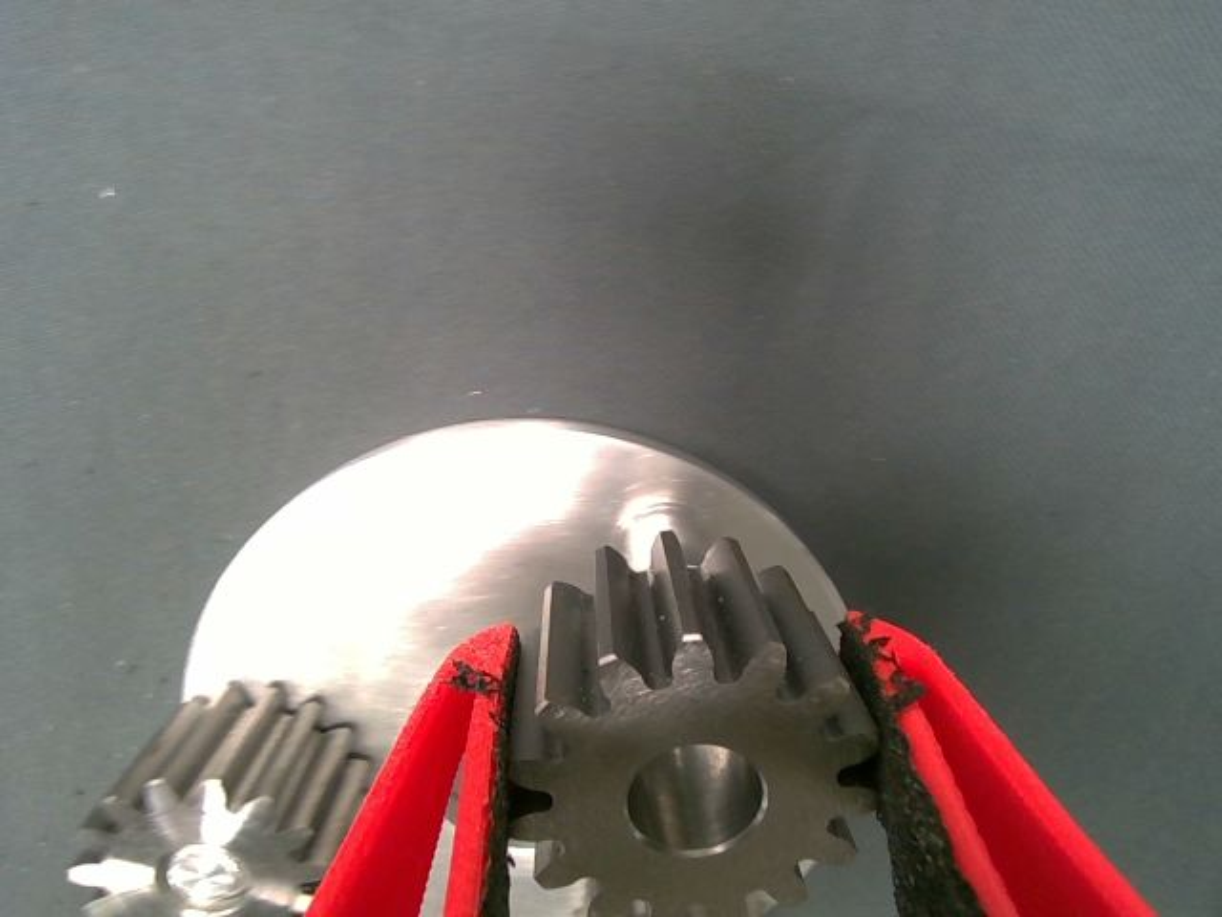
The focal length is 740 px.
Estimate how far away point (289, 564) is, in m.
0.14
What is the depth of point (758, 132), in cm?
12.7
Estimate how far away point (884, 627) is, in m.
0.08
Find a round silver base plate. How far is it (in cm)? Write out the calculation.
Location: (434, 539)
Edges: (192, 652), (758, 500)
Size in pixels = √((758 - 192)² + (652 - 500)²) = 586 px
Real size ≈ 11.4 cm
Depth = focal length × real size / size in pixels = 740 × 11.4 / 586 = 14.4 cm
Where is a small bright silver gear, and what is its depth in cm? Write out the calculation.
Location: (694, 736)
Edges: (526, 722), (873, 729)
Size in pixels = √((873 - 526)² + (729 - 722)²) = 347 px
Real size ≈ 3.7 cm
Depth = focal length × real size / size in pixels = 740 × 3.7 / 347 = 7.9 cm
